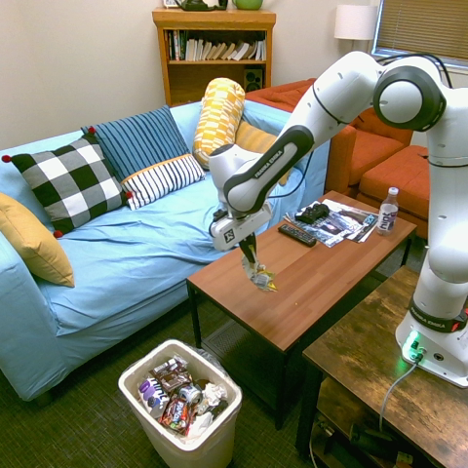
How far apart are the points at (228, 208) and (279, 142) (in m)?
0.27
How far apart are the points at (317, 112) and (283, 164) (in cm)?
12.3
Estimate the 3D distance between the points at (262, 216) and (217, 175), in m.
0.21
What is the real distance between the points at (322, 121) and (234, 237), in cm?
40.4
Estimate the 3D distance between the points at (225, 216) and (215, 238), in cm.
6.2
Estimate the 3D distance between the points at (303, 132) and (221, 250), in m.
0.40
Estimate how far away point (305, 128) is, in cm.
77.8
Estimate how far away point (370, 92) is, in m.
0.73
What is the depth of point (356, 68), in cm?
71.0
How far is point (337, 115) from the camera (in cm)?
76.1
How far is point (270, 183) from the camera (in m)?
0.84
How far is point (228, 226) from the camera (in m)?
1.02
